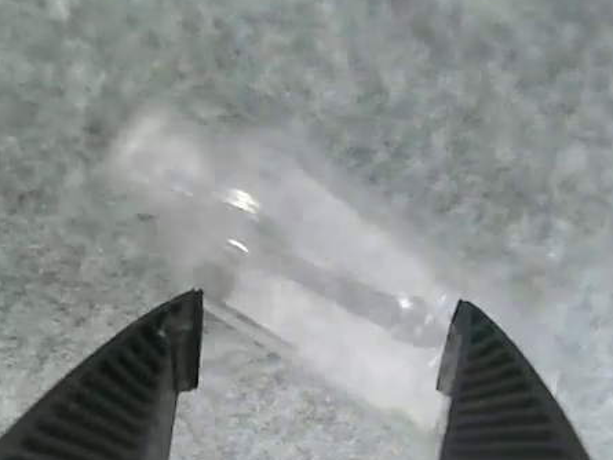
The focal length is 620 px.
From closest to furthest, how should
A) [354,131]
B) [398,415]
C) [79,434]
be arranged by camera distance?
1. [79,434]
2. [354,131]
3. [398,415]

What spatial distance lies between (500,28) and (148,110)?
0.086 metres

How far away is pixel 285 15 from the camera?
0.449 ft

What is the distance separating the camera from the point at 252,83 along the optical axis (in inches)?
5.59

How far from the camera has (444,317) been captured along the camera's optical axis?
18.6 cm

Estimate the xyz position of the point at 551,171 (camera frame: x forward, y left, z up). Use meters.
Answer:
(0.171, -0.066, 0.016)

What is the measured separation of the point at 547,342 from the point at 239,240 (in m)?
0.105

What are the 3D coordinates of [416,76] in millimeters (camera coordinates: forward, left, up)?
(150, -26, 37)

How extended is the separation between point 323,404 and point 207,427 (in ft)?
0.116

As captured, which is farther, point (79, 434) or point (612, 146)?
point (612, 146)

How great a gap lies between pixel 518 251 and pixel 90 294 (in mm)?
118

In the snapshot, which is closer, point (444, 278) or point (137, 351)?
point (137, 351)

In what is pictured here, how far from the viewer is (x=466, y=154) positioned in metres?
0.163

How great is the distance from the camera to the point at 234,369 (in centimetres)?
17.7

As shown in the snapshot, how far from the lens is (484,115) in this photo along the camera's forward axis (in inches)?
6.27

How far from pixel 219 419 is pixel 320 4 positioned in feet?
0.391

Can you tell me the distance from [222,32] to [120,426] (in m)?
0.085

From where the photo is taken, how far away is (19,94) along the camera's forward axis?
0.431 feet

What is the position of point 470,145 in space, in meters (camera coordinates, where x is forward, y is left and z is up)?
(0.162, -0.042, 0.022)

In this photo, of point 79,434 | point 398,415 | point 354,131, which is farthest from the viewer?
point 398,415

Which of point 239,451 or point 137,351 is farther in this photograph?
point 239,451

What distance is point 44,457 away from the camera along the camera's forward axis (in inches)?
3.35

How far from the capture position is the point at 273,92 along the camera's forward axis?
0.144 meters
